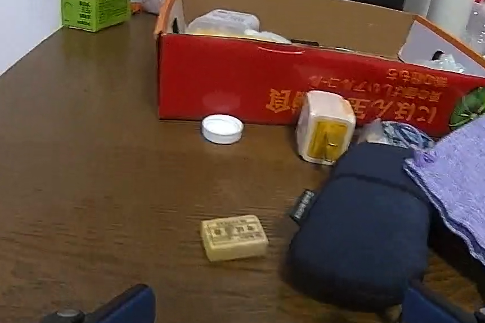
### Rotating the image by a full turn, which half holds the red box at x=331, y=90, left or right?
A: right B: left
A

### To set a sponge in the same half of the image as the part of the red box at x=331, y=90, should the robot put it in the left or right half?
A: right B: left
A

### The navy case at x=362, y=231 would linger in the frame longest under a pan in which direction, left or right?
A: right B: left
A

